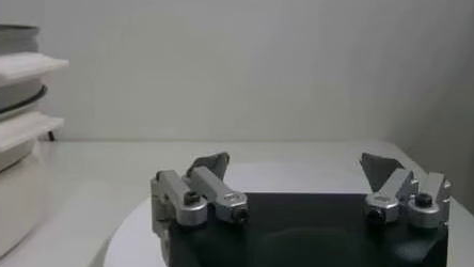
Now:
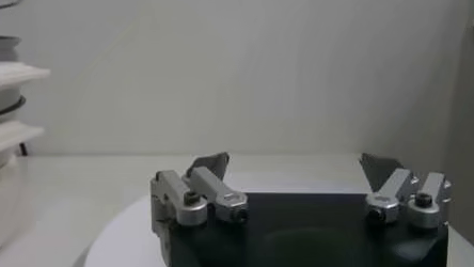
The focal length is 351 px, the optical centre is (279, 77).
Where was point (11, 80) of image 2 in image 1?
[29, 72]
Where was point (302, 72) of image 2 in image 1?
[325, 60]
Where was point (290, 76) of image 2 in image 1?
[313, 64]
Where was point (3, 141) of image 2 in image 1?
[25, 133]
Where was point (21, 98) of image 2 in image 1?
[43, 88]
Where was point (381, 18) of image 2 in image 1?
[409, 3]
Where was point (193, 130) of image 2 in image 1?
[215, 119]
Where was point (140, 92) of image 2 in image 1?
[161, 81]
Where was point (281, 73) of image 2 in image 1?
[303, 61]
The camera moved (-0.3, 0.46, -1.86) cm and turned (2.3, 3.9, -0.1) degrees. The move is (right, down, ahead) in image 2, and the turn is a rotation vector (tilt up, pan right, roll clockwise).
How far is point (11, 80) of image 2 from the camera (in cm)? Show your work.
In image 1: (29, 72)
Lens distortion: small
With the camera's turn undone = (29, 72) rotated by (-2.3, -3.9, 0.1) degrees = (-9, 86)
Parallax in x = -9 − 11 = -20 px
Pixels from centre = -9 − 279 = -288 px
Depth = (focal length × move right − pixels from centre × move ahead) ÷ parallax = (351 × (-0.3) − (-288) × (-1.86)) ÷ (-20) = (-105.3 − 535.68) ÷ (-20) = -640.98 ÷ (-20) = 32.0 cm
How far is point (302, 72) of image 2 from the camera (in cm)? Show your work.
In image 1: (325, 60)
Lens distortion: small
With the camera's turn undone = (325, 60) rotated by (-2.3, -3.9, 0.1) degrees = (301, 74)
Parallax in y = 74 − 72 = 2 px, too small to triangulate
Depth ≈ 67.8 cm
